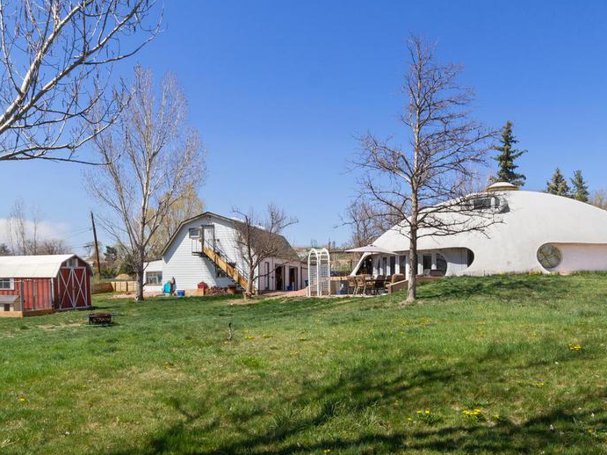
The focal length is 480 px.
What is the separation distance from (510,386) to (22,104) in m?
7.36

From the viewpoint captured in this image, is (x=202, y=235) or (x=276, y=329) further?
(x=202, y=235)

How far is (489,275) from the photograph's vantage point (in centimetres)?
2720

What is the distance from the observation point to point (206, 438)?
5.67 metres

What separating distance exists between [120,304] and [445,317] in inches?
943

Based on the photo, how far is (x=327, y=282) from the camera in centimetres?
3209

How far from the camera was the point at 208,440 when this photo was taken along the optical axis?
18.4 feet

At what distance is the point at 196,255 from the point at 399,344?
102 ft

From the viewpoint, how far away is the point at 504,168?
6066 cm

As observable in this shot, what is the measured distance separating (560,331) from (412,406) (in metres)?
5.35

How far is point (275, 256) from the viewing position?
40074mm

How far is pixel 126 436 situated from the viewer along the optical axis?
567 cm

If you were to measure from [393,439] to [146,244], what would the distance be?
29869 mm

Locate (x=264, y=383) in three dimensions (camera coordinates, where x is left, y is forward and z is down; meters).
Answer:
(0.63, 7.66, 2.57)

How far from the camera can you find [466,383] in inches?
292

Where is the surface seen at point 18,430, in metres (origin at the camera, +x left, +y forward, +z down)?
(3.48, 5.66, 2.50)

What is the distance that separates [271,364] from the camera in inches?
346

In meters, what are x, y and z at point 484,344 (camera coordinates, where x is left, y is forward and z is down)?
(-3.53, 9.23, 2.32)

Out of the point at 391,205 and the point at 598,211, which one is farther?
the point at 598,211

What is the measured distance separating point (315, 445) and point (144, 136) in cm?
3118

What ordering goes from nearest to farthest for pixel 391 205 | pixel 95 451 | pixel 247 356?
pixel 95 451 < pixel 247 356 < pixel 391 205

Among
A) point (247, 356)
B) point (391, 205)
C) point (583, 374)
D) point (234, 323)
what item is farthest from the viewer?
point (391, 205)

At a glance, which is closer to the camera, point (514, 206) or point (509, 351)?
point (509, 351)
